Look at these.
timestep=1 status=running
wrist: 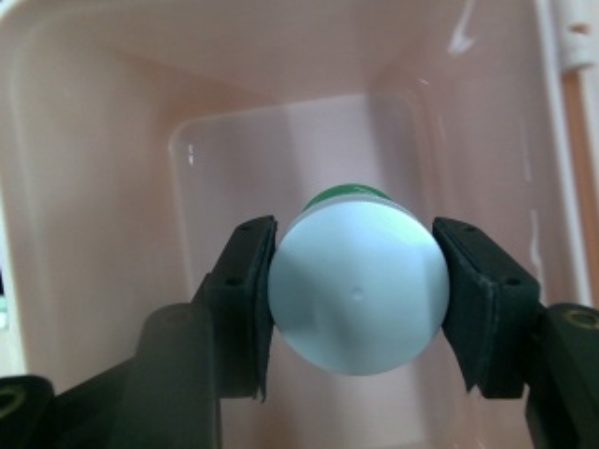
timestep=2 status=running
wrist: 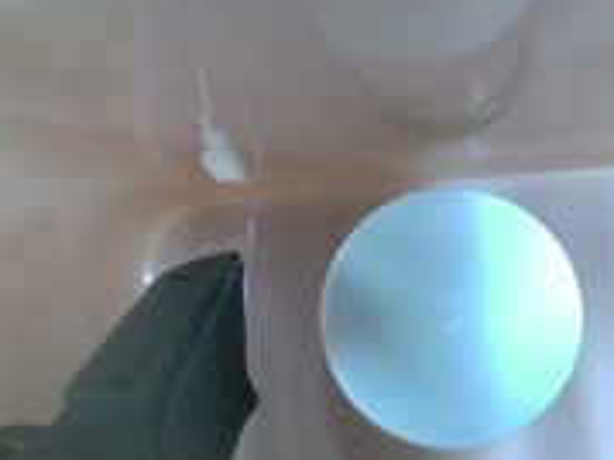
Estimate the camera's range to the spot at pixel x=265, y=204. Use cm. ~18.0cm
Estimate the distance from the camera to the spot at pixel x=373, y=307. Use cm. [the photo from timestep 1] ~8.6cm
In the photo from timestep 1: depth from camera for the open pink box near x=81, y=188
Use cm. ~15.3cm
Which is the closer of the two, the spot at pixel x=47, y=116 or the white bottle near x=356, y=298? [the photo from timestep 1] The white bottle near x=356, y=298
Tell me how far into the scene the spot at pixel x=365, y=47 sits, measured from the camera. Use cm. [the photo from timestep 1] ~18.2cm
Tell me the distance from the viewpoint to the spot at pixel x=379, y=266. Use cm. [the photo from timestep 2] ~10.4cm
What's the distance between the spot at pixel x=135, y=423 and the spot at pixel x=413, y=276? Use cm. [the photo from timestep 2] ~4.4cm
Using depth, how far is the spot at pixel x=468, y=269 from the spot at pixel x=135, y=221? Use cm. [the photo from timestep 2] ~10.1cm
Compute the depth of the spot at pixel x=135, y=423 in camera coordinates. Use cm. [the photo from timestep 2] ~7.3cm
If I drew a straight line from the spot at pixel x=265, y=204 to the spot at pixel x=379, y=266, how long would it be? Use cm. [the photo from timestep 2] ~7.9cm
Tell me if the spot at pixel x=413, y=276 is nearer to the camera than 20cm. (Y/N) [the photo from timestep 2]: Y
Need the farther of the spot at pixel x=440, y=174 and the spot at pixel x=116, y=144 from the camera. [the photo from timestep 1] The spot at pixel x=440, y=174
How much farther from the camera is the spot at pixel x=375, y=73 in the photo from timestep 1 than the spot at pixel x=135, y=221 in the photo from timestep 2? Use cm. 3.3cm
